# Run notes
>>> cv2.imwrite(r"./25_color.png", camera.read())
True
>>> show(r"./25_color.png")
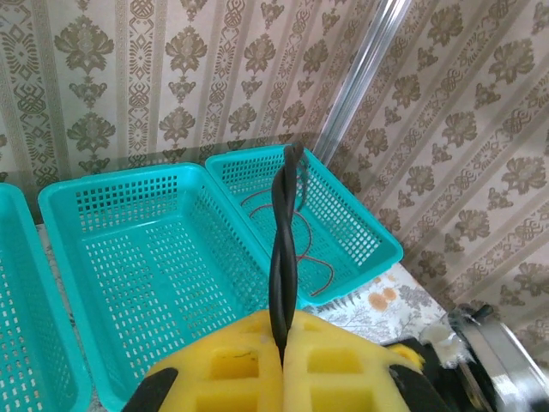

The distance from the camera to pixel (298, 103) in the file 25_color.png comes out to 0.752 metres.
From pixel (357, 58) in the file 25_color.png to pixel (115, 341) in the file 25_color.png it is 0.719 metres.
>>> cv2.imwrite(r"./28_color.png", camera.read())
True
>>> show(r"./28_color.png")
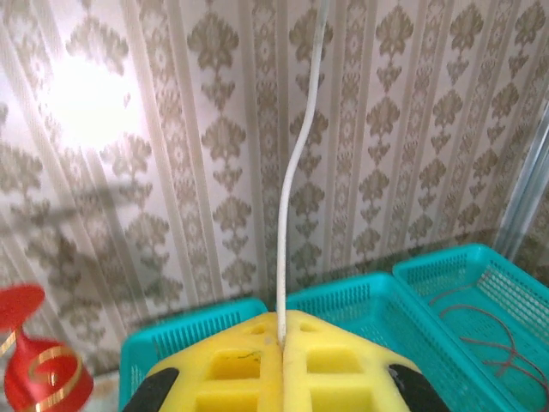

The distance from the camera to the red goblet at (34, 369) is 0.375 metres.
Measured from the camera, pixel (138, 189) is 0.505 metres away.
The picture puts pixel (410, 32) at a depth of 0.525 metres.
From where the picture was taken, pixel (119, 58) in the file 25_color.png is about 0.465 metres away.
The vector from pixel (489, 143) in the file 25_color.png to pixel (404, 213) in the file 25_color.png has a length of 0.237 metres.
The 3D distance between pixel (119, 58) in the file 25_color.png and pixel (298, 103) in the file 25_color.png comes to 0.394 metres.
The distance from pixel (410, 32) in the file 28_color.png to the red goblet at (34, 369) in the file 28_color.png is 0.688 metres.
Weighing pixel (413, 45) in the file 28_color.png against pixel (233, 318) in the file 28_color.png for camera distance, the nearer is pixel (413, 45) in the file 28_color.png.
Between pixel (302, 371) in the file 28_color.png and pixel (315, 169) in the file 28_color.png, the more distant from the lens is pixel (315, 169) in the file 28_color.png.
